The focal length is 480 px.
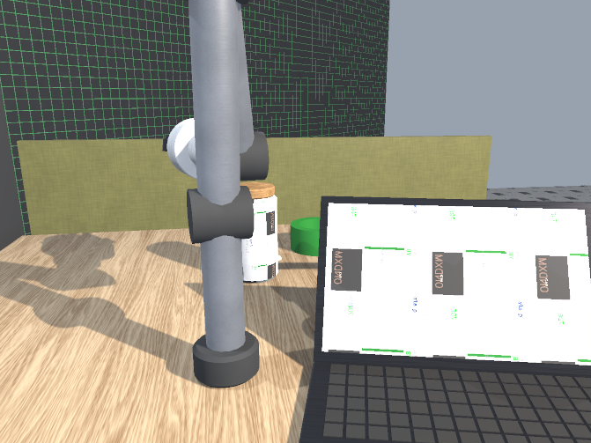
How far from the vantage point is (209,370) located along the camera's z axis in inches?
18.92

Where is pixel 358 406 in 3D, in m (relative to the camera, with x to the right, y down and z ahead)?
(0.058, 0.169, 0.434)

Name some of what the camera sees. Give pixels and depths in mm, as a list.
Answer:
- laptop [465,352]: 495 mm

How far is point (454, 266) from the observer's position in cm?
51.8

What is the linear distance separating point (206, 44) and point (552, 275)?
0.419m

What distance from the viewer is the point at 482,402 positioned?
0.436m

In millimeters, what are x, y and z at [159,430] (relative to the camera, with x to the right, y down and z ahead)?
(-120, 185, 428)

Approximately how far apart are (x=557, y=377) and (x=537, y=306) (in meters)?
0.073

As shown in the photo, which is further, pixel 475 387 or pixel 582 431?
pixel 475 387

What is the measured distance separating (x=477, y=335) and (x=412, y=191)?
2.526 ft

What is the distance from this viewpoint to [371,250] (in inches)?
20.99

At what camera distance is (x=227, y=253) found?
0.464m

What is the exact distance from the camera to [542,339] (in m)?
0.489

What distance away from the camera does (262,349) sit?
561mm

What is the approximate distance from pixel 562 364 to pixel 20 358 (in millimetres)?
589

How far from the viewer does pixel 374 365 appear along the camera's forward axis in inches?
19.69
